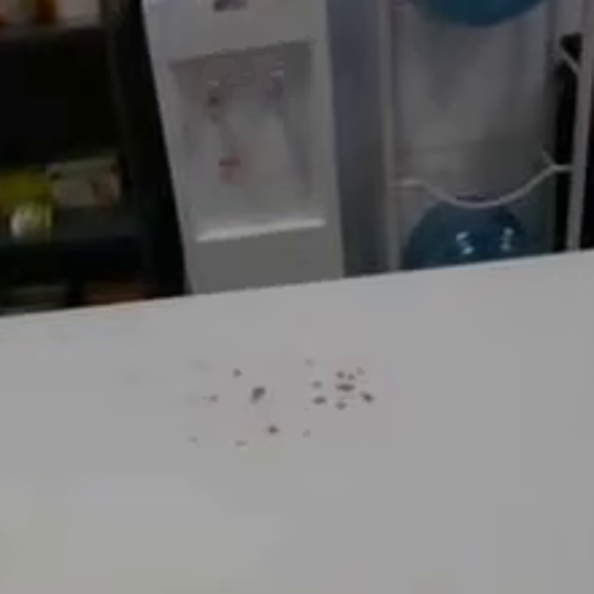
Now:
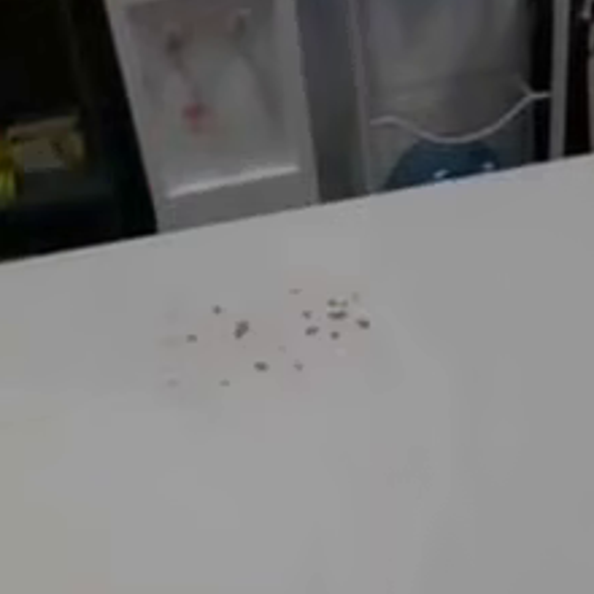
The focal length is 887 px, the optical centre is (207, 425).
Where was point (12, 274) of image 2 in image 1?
[53, 323]
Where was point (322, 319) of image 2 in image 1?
[331, 390]
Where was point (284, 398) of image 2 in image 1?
[292, 460]
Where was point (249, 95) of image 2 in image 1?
[282, 152]
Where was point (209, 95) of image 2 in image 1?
[243, 149]
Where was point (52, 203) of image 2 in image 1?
[87, 241]
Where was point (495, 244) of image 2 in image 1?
[492, 330]
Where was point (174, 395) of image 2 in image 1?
[194, 450]
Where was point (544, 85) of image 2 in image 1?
[565, 158]
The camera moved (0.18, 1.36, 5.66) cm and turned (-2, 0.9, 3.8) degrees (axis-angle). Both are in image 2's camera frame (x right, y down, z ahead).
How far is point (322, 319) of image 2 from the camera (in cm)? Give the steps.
Same point in image 1: (331, 390)
Lens distortion: small
Corrected for the turn = (331, 390) rotated by (2, -0.9, -3.8) degrees = (313, 351)
Parallax in y = 351 − 319 = 32 px
Pixels from centre = 351 − 425 = -74 px
Depth = (focal length × move down − pixels from centre × move ahead) / parallax = (887 × 1.36 − (-74) × 5.66) / 32 = (1206.32 − (-418.84)) / 32 = 1625.16 / 32 = 50.8 cm
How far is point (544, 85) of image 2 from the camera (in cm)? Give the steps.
Same point in image 1: (565, 158)
Lens distortion: small
Corrected for the turn = (565, 158) rotated by (2, -0.9, -3.8) degrees = (533, 103)
Parallax in y = 103 − 85 = 18 px
Pixels from centre = 103 − 425 = -322 px
Depth = (focal length × move down − pixels from centre × move ahead) / parallax = (887 × 1.36 − (-322) × 5.66) / 18 = (1206.32 − (-1822.52)) / 18 = 3028.84 / 18 = 168.3 cm
